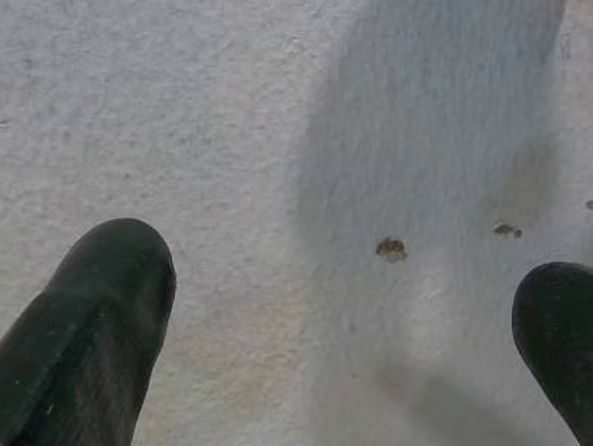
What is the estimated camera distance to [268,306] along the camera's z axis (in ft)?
0.516

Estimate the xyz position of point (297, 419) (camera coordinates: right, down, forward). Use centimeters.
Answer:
(0.0, 5.9, 17.5)

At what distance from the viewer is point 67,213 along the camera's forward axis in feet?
0.445

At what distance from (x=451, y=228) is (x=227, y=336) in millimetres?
68

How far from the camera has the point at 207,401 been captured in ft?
0.543

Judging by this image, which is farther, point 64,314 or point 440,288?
point 440,288

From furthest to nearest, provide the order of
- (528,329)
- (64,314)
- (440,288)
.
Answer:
(440,288)
(528,329)
(64,314)

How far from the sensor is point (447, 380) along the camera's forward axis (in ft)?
0.592

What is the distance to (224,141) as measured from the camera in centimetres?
13.7

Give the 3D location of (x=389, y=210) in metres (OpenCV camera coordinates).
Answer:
(0.024, -0.003, 0.154)

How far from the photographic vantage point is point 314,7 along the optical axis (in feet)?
0.428

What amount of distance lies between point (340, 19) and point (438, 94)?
0.031 meters

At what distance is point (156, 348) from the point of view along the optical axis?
0.093 m

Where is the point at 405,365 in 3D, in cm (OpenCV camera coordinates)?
(3.3, 4.3, 17.5)

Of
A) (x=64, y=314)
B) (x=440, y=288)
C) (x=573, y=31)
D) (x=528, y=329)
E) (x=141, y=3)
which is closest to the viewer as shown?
(x=64, y=314)

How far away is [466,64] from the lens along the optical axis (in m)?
0.142

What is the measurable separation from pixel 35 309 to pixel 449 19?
4.32 inches

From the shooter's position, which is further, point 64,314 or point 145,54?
point 145,54

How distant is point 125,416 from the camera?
0.078 meters

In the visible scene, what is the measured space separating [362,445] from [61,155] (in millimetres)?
124

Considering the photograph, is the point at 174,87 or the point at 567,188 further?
the point at 567,188
